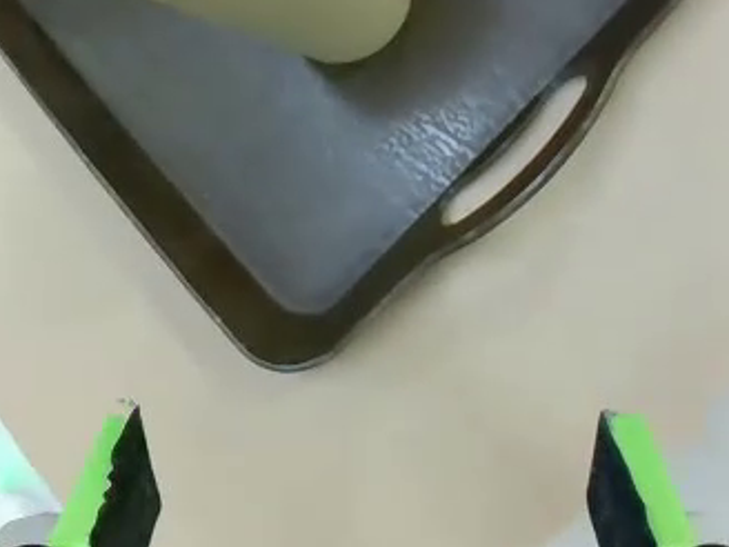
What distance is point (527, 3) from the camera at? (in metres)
That's 0.332 m.
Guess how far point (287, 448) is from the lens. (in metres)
It's about 0.376 m away.
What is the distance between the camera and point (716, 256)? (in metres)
It's 0.316 m away.
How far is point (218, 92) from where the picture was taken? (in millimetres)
Around 376 mm.
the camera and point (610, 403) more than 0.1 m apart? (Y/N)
Y
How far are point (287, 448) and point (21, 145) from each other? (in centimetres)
~22.2 cm
